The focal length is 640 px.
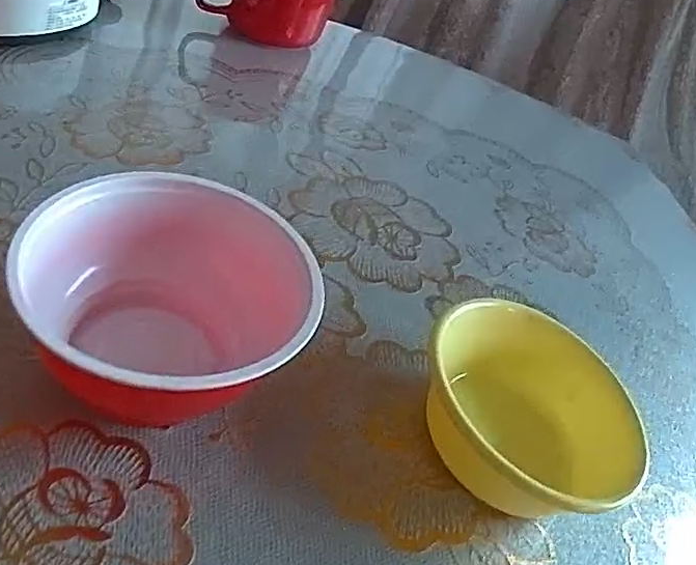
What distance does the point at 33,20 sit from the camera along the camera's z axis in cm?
40.9

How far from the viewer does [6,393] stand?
215mm

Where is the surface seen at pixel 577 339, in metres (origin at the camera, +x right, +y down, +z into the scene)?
(0.114, 0.025, 0.306)

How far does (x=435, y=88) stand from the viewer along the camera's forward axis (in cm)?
63.0

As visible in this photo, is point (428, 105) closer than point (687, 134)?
Yes

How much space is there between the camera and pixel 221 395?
0.198 metres

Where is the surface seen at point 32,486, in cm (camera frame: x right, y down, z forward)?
(-10.9, 6.2, 19.1)

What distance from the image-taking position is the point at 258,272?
0.839ft

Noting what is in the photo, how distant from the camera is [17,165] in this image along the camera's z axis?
316 mm

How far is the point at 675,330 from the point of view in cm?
46.7

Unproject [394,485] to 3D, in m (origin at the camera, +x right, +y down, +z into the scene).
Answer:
(0.019, 0.082, 0.248)

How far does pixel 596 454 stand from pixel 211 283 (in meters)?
0.195

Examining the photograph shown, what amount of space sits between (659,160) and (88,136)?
1705 millimetres

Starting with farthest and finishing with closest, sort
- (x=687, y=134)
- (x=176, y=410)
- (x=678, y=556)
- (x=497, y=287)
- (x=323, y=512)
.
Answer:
(x=687, y=134) > (x=497, y=287) > (x=678, y=556) > (x=323, y=512) > (x=176, y=410)

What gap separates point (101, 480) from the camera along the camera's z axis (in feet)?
0.667

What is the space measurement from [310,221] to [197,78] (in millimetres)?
180

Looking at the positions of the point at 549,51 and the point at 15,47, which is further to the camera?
the point at 549,51

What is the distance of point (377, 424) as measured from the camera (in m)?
0.271

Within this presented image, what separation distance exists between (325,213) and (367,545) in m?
0.211

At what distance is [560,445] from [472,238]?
171 millimetres

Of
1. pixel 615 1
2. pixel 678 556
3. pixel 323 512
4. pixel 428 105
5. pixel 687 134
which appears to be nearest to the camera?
pixel 323 512

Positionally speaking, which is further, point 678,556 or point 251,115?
point 251,115

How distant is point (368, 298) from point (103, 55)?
0.970 feet
